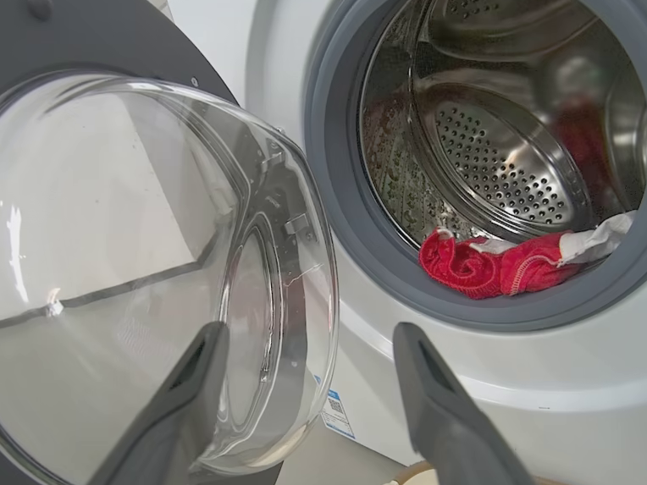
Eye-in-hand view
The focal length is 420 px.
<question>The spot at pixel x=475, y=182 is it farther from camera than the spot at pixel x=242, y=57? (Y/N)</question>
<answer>Y</answer>
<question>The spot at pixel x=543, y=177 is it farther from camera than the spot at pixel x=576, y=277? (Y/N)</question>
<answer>Y</answer>
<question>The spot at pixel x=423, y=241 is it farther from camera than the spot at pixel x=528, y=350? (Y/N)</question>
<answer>Y</answer>
